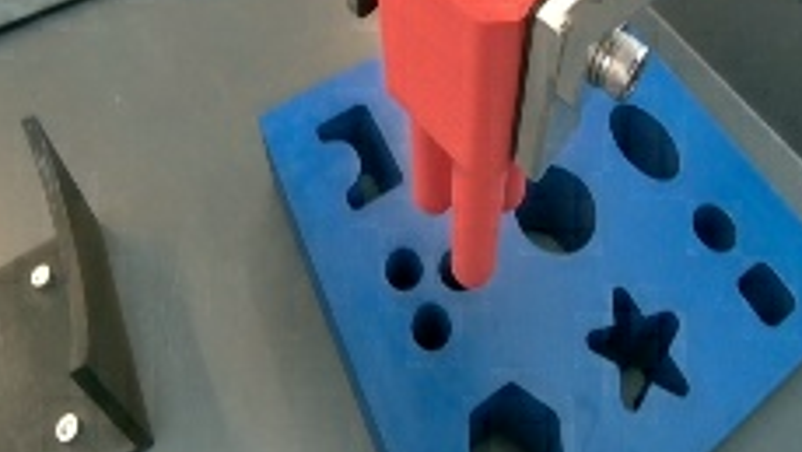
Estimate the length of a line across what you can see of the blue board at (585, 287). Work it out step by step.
Actual span ~ 23.1 cm
Edge pixels: (353, 378), (784, 210)
Span in the image = sqrt((784 - 353)**2 + (378 - 210)**2) = 463 px
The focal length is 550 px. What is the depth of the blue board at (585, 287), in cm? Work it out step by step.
Distance = focal length * actual span / span in the image = 550 * 23.1 / 463 = 27.4 cm
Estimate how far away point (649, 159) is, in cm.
32.8
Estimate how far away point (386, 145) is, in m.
0.301
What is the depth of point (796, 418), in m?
0.283
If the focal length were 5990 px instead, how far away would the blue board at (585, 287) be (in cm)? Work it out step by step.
Distance = focal length * actual span / span in the image = 5990 * 23.1 / 463 = 298.9 cm
